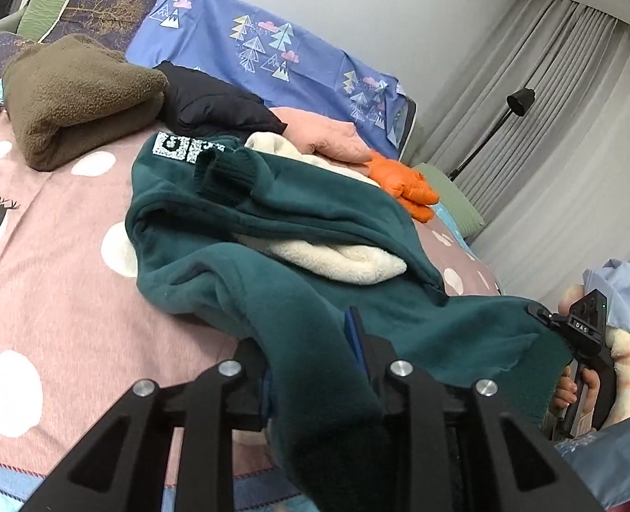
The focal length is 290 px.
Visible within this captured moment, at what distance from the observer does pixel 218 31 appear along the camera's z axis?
0.85m

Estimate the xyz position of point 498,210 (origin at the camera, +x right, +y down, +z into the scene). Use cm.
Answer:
(97.3, -22.6, 125.6)

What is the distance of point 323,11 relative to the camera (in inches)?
39.85

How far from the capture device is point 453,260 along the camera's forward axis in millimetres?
684

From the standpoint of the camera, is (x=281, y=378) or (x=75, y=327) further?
(x=75, y=327)

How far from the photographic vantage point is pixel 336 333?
0.309 ft

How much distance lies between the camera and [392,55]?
1303mm

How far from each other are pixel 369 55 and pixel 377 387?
1.68m

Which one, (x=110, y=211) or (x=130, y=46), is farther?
(x=130, y=46)

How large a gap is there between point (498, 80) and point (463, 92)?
10.99 inches

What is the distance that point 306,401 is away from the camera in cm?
7.5

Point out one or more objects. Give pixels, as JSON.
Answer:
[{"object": "bed", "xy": [32, 272]}]

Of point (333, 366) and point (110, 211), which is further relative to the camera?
point (110, 211)

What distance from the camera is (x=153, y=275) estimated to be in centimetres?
19.0

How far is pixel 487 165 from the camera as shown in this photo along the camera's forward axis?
129.2 centimetres

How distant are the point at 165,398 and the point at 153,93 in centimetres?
42.3

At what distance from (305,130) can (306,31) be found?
90.0cm

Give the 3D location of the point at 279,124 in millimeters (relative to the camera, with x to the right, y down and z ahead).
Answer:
(-71, -264, 524)
